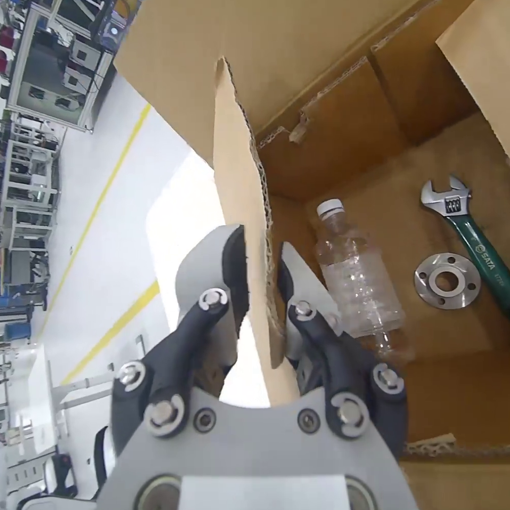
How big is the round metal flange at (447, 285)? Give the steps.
Real span ≈ 5.6 cm
Endpoints: (447, 252), (447, 309)
Apparent span = 309 - 252 = 57 px
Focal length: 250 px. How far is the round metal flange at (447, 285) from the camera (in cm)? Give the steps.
Distance from the camera = focal length · real span / apparent span = 250 · 5.6 / 57 = 24.6 cm
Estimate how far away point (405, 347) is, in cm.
25.9
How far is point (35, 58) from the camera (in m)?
2.385
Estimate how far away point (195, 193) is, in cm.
52.9
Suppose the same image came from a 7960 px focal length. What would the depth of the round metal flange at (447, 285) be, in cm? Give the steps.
Distance from the camera = focal length · real span / apparent span = 7960 · 5.6 / 57 = 782.0 cm
